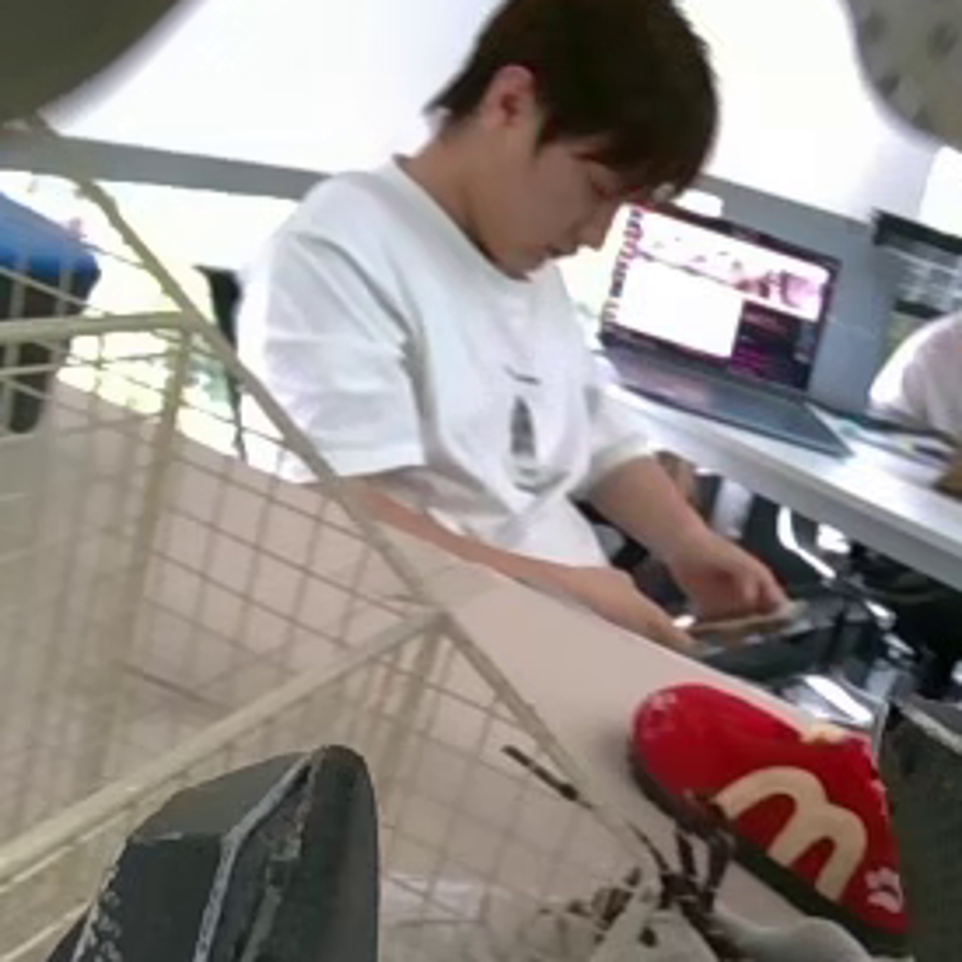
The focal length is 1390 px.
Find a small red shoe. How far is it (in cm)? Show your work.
Position in the image: (795, 792)
Endpoints: (745, 864), (842, 731)
Size in the image = sqrt((842 - 745)^2 + (864 - 731)^2) = 165 px
Actual size ≈ 6.7 cm
Distance = focal length * actual size / size in the image = 1390 * 6.7 / 165 = 56.4 cm
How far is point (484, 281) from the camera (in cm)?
109.1
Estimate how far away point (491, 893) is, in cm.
37.3
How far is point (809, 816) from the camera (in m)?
0.547
